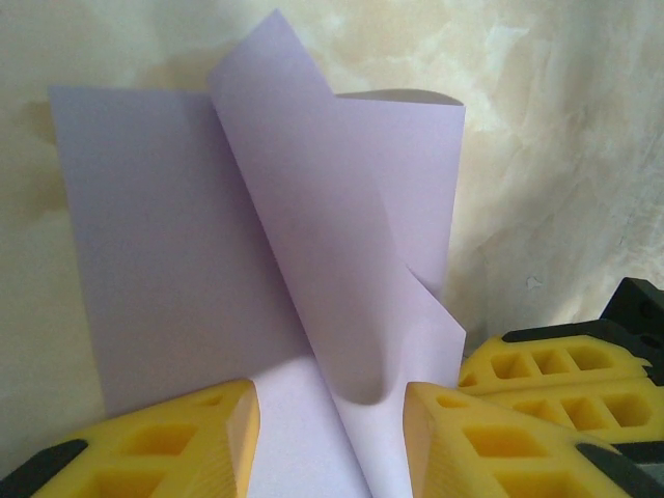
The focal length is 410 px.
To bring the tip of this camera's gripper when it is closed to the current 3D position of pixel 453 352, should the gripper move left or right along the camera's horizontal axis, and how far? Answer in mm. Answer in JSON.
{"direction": "right", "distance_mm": 39}

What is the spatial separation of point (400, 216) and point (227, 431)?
2.63 inches

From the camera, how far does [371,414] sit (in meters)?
0.105

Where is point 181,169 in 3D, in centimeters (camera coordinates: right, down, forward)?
(-2.5, -1.4, 6.9)

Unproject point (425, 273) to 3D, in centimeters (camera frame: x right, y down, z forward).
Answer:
(3.0, 0.6, 12.4)

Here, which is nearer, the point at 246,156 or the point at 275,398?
the point at 246,156

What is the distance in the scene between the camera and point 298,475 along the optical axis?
113 millimetres

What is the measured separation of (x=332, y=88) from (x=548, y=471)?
77mm

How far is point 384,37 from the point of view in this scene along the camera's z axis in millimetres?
88

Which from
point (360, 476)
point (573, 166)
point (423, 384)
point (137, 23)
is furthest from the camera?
point (573, 166)

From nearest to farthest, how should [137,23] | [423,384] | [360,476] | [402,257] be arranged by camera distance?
[137,23] < [423,384] < [402,257] < [360,476]

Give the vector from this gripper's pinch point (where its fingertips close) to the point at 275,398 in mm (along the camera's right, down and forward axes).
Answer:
(-13, 1, 5)

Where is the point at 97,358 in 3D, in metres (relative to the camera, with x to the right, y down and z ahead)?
(-0.039, 0.018, 0.069)

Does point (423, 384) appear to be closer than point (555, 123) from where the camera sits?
Yes

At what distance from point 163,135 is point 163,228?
0.016 m

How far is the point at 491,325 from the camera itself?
0.163m

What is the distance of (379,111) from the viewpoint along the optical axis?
94 mm

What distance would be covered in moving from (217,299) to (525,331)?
11.3cm

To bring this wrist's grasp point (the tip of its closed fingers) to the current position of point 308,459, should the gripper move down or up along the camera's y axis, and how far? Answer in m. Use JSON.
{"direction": "down", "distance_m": 0.023}

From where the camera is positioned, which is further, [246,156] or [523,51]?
[523,51]

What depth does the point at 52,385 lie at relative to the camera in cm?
6.6

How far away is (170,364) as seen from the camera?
0.079m

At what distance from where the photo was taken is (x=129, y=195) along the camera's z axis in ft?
0.214

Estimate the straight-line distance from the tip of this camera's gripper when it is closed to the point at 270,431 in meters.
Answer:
0.019

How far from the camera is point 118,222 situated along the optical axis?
0.065 meters

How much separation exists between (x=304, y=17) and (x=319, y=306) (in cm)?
5.8
